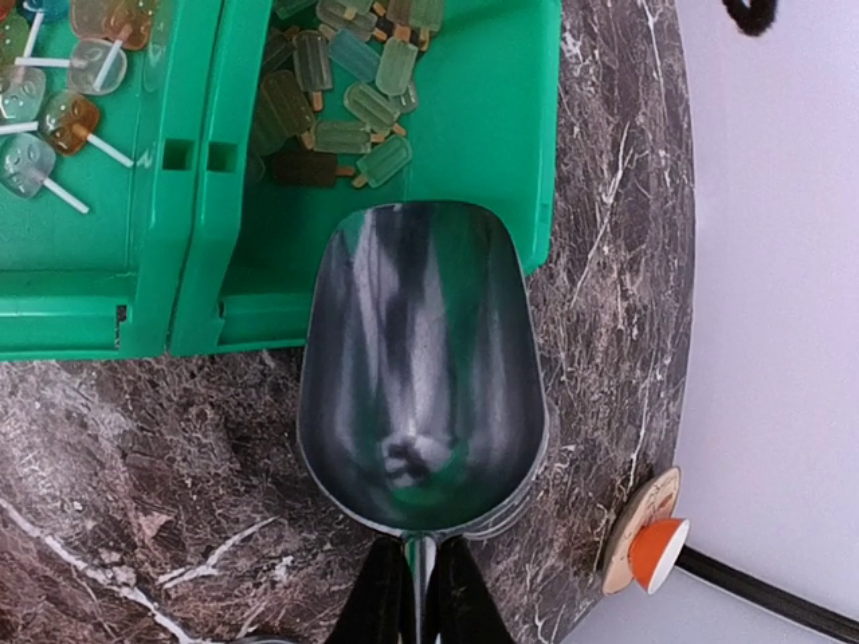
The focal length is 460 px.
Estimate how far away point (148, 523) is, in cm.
16.9
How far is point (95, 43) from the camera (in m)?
0.112
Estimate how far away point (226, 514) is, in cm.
19.3
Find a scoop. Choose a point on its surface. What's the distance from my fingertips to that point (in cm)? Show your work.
Where the fingertips would meet: pixel (418, 555), depth ~ 9.4 cm
Scoop: pixel (422, 412), depth ~ 9.8 cm
Forward = object depth - fingertip depth = 9.8 - 9.4 = 0.4 cm
Right of the fingertips ~ 0.1 cm
Down from the fingertips ~ -3.3 cm
Total distance = sqrt(forward**2 + right**2 + down**2) = sqrt(0.4**2 + 0.1**2 + (-3.3)**2) = 3.3 cm
